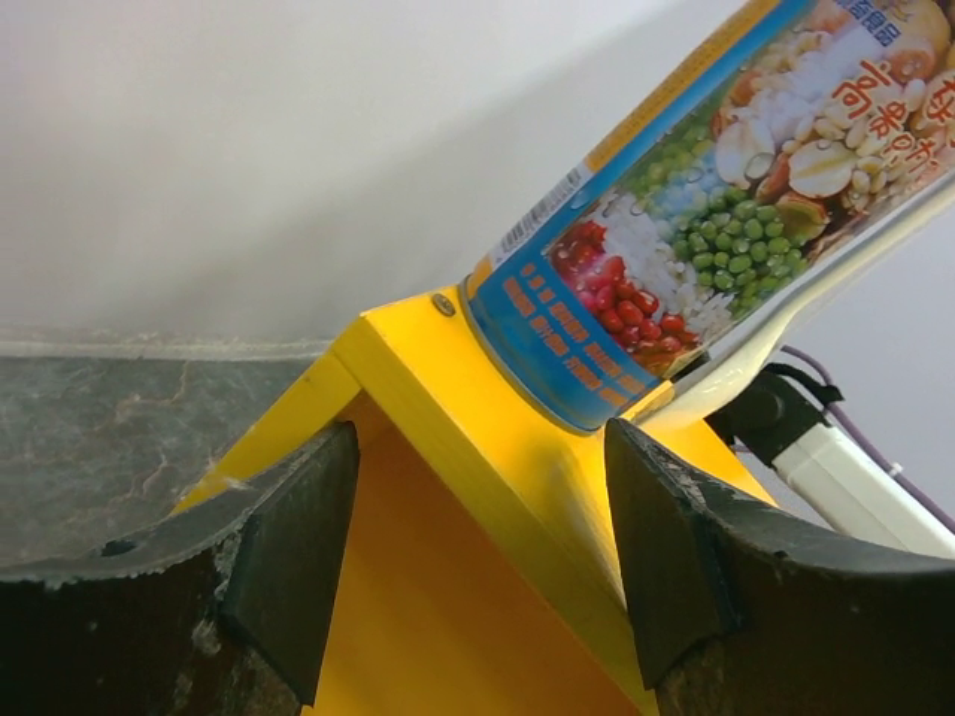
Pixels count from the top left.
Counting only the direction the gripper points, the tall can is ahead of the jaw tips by 3.9 cm.
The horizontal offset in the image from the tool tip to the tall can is 7.2 cm to the right.
